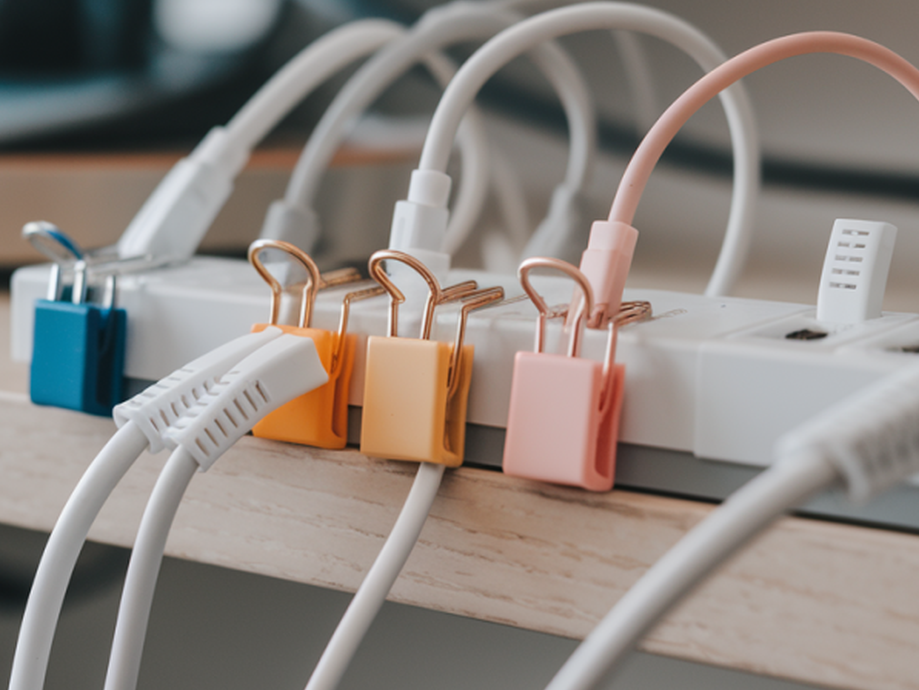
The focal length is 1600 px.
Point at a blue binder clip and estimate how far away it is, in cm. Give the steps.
Pixel: (74, 333)
Opposite edges: (56, 225), (86, 413)
Apparent size = √((86 - 56)² + (413 - 225)²) = 190 px
Actual size ≈ 3.3 cm
Distance = focal length × actual size / apparent size = 1600 × 3.3 / 190 = 27.8 cm
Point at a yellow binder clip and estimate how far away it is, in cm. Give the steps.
Pixel: (419, 375)
Opposite edges: (410, 458), (428, 270)
Apparent size = √((428 - 410)² + (458 - 270)²) = 189 px
Actual size ≈ 2.9 cm
Distance = focal length × actual size / apparent size = 1600 × 2.9 / 189 = 24.6 cm
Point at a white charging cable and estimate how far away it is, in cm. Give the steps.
Pixel: (521, 39)
Opposite edges: (422, 148), (750, 108)
Apparent size = √((750 - 422)² + (148 - 108)²) = 330 px
Actual size ≈ 5.7 cm
Distance = focal length × actual size / apparent size = 1600 × 5.7 / 330 = 27.6 cm
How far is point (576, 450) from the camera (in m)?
0.230
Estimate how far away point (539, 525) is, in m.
0.237
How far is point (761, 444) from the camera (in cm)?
22.6
